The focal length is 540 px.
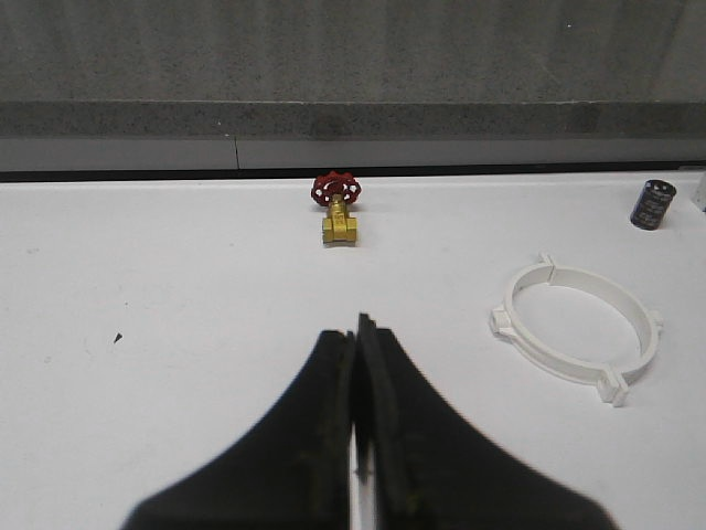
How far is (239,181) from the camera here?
0.615 metres

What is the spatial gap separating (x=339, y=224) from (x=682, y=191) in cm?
40.4

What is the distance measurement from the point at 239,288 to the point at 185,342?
0.233 ft

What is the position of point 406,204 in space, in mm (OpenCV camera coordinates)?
(58, -39, 594)

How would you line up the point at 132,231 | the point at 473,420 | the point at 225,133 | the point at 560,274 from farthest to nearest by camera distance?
the point at 225,133
the point at 132,231
the point at 560,274
the point at 473,420

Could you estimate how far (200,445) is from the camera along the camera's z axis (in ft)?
1.209

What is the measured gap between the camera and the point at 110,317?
1.490 ft

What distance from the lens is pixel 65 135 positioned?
0.565 meters

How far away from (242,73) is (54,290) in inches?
11.80

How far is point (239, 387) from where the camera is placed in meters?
0.405

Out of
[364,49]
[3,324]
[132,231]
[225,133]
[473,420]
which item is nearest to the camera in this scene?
[473,420]

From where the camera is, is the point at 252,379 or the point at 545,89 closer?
the point at 252,379

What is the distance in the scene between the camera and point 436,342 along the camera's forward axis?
1.466 feet

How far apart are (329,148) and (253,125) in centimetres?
9.1

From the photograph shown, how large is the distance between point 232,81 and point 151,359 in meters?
0.317

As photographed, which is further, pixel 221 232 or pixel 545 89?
pixel 545 89

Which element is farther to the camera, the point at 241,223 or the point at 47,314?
the point at 241,223

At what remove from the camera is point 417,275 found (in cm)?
51.0

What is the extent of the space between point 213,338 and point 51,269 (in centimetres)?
17.7

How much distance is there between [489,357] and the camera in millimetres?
438

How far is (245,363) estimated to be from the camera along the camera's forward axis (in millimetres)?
422

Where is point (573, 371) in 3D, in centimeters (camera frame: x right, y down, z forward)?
(16.8, 10.1, 41.9)

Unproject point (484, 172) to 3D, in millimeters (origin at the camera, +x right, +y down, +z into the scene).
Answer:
(157, -81, 650)
